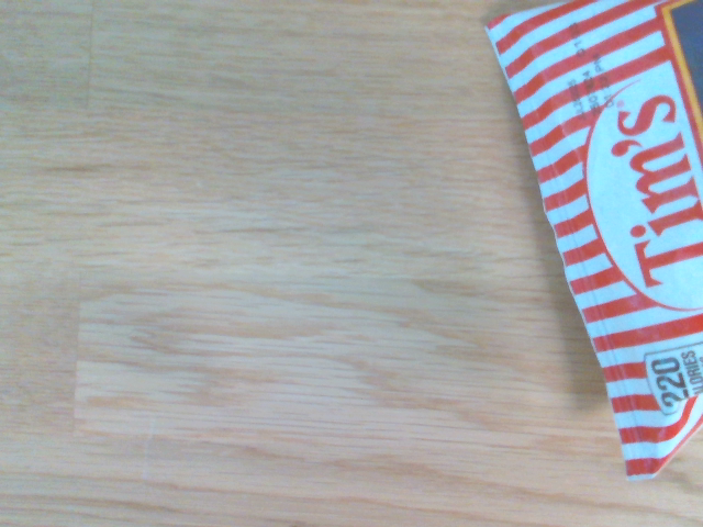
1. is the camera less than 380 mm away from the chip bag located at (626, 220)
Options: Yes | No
Yes
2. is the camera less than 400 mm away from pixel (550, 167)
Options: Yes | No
Yes
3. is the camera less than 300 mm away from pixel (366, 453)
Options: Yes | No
Yes
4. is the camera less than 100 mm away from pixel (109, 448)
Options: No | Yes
No
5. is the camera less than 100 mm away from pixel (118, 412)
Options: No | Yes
No
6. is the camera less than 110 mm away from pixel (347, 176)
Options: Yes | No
No
